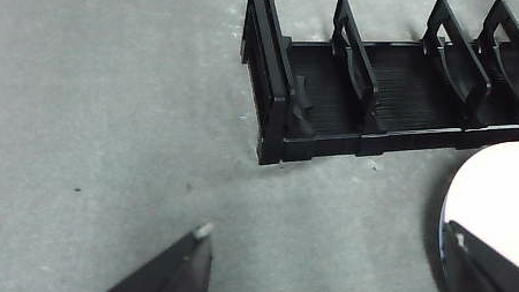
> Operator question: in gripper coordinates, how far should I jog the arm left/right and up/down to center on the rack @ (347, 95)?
right by 0.6 inches and down by 2.9 inches
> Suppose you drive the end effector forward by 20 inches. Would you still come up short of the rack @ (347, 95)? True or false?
false
